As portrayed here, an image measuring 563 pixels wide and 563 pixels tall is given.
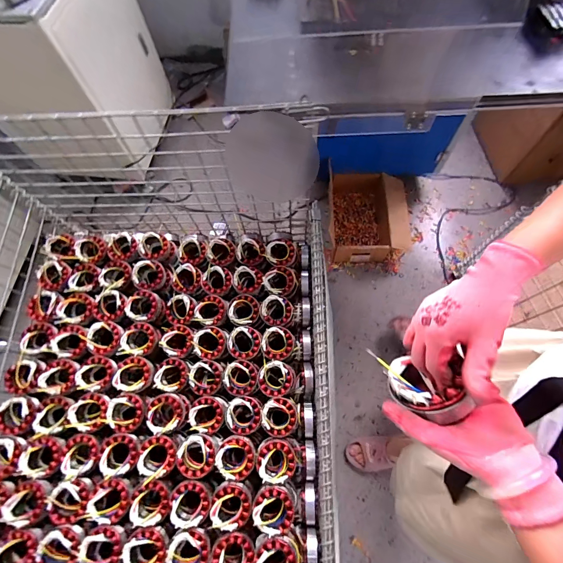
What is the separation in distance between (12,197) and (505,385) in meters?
1.157

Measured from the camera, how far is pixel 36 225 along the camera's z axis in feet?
2.956

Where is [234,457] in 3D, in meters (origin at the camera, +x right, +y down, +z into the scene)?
(-0.118, 0.444, 0.812)

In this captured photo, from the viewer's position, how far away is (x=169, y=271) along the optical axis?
3.118 ft

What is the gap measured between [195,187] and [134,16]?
3.281 feet

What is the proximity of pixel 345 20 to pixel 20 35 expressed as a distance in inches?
36.75

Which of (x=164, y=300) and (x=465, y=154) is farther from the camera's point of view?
(x=465, y=154)

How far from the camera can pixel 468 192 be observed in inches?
57.39

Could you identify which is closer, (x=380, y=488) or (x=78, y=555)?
(x=78, y=555)

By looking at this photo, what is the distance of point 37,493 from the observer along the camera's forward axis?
71.3 cm

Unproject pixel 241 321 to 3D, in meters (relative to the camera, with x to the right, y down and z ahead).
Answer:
(-0.107, 0.107, 0.871)

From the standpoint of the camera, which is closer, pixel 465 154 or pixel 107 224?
pixel 107 224

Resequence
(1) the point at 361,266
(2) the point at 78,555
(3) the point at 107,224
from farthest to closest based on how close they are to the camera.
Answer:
(1) the point at 361,266 > (3) the point at 107,224 > (2) the point at 78,555

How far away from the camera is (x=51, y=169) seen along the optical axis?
76.2 cm

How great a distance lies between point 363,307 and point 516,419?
1005mm

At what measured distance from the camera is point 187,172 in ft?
2.513

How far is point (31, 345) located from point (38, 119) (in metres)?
0.584

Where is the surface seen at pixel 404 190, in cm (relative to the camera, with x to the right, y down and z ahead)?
(54.6, -40.7, 143.3)

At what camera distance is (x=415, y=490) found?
0.630 meters

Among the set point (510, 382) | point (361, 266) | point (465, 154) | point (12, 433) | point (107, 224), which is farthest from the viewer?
point (465, 154)

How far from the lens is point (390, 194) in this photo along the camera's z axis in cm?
143.3

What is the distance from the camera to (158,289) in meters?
0.901

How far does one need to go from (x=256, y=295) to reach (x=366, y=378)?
0.582 m
